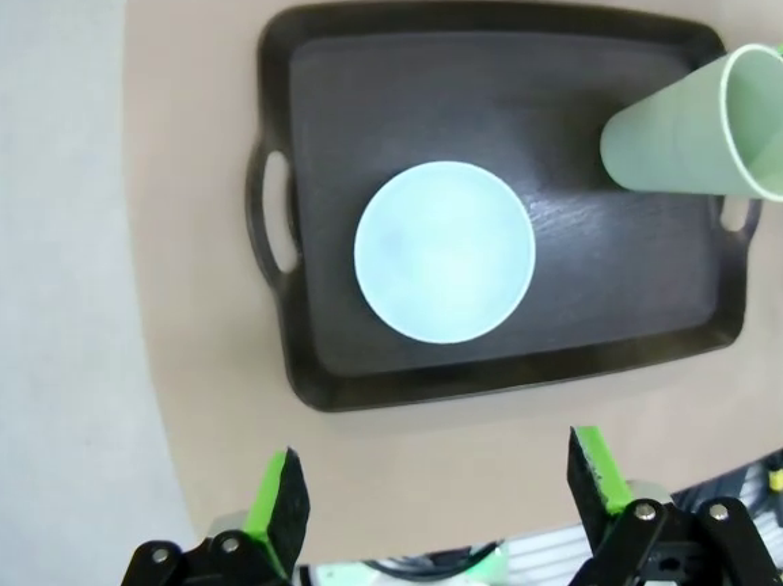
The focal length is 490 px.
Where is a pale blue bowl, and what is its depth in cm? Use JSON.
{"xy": [444, 251], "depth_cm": 32.0}
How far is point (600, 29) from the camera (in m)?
0.369
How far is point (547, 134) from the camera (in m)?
0.376
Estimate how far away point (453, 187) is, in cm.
32.0
